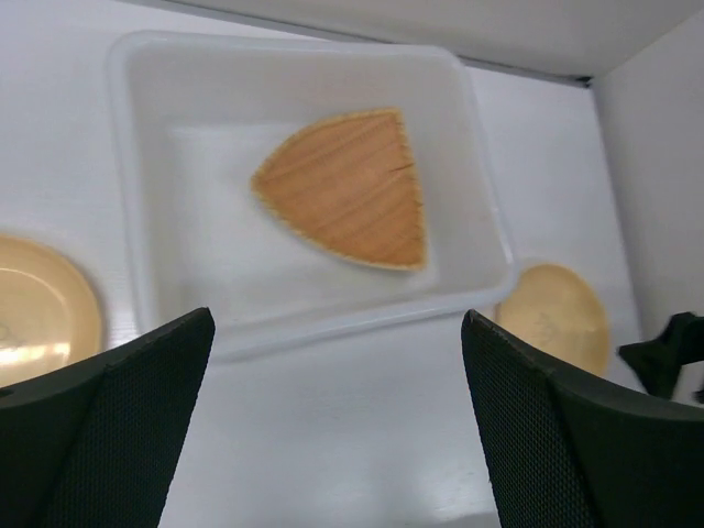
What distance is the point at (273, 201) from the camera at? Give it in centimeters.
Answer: About 49.5 cm.
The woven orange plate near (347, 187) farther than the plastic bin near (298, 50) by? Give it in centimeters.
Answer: By about 8.6 cm.
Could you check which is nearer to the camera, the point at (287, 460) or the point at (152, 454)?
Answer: The point at (152, 454) is closer to the camera.
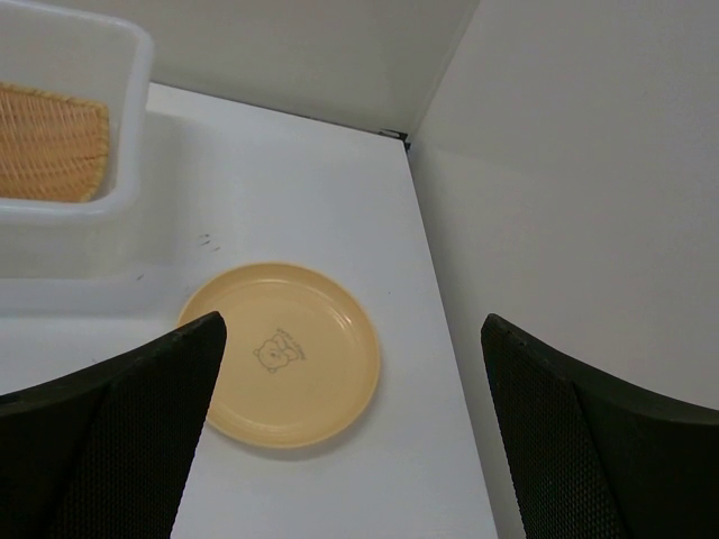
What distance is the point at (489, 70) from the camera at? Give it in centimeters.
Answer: About 57.5 cm.
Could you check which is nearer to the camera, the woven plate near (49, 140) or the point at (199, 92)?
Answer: The woven plate near (49, 140) is closer to the camera.
